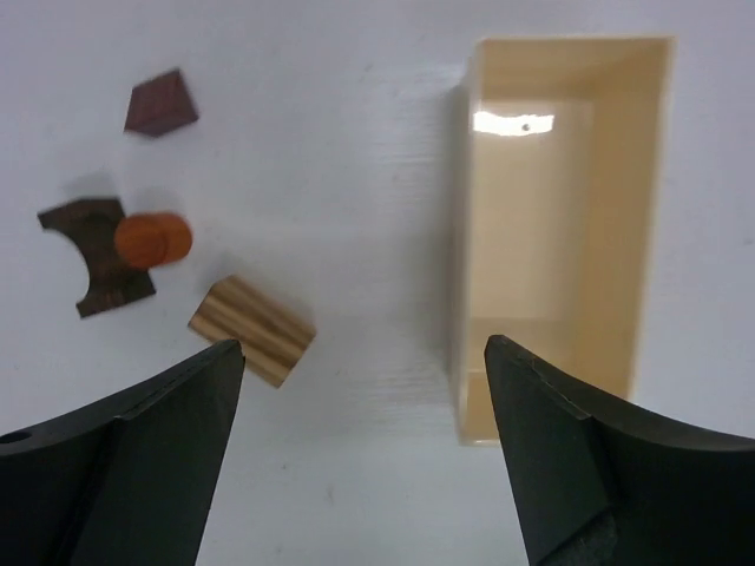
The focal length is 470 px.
**Which border of the frame, left or right, lies furthest from the tan striped block seen at (253, 330)?
(A) right (B) left**
(A)

**Sorting the dark brown arch and the tan striped block seen at (253, 330) by pixel x in descending order, which comes first, the dark brown arch or the tan striped block seen at (253, 330)?
(A) the tan striped block (B) the dark brown arch**
(A)

**If the robot kept only the left half of the image, would the orange cylinder seen at (153, 237) still be visible?
(A) no (B) yes**
(B)

